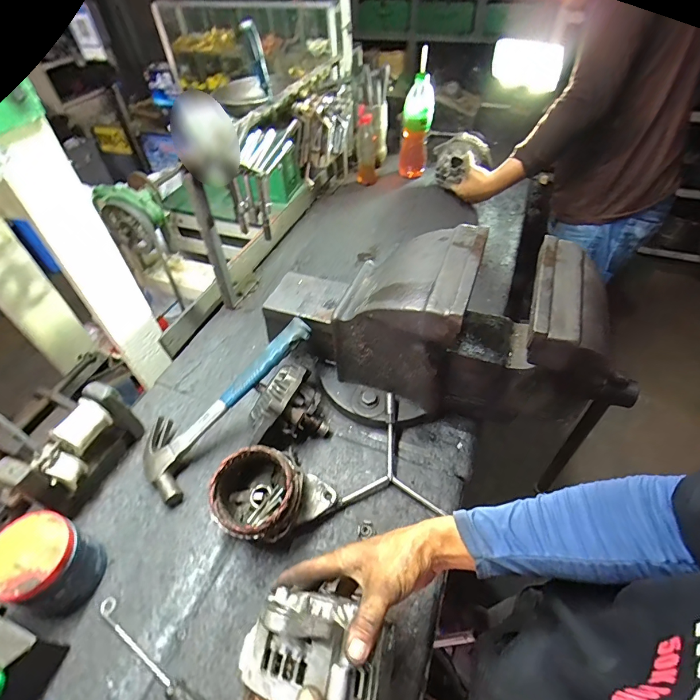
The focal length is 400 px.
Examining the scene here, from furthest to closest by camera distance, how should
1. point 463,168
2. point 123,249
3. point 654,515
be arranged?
1. point 463,168
2. point 123,249
3. point 654,515

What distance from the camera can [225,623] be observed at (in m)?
0.506

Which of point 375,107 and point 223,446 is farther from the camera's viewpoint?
point 375,107

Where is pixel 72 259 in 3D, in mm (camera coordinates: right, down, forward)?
(-490, -160, 705)

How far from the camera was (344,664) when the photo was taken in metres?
0.330

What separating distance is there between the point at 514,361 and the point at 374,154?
995 millimetres

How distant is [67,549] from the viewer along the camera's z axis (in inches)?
18.50

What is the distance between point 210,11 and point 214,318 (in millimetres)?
1285

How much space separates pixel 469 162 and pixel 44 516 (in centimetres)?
127.0

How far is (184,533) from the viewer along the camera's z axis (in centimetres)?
57.8

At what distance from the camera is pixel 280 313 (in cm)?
67.4

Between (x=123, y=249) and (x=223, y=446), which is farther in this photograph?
(x=123, y=249)

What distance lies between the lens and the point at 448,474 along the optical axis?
0.621m

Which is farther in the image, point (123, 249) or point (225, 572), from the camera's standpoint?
point (123, 249)

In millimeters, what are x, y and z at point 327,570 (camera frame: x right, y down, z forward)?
(-23, 225, 408)

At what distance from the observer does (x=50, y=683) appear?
0.465 meters

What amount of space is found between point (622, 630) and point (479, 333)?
0.383 meters

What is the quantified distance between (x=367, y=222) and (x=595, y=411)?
79.8 cm

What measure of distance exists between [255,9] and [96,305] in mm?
1196

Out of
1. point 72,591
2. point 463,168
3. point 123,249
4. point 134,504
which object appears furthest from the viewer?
point 463,168

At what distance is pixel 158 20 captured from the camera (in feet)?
4.552

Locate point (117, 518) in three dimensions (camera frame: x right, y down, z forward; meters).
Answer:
(-0.346, 0.252, 0.595)

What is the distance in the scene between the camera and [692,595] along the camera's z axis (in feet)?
0.855
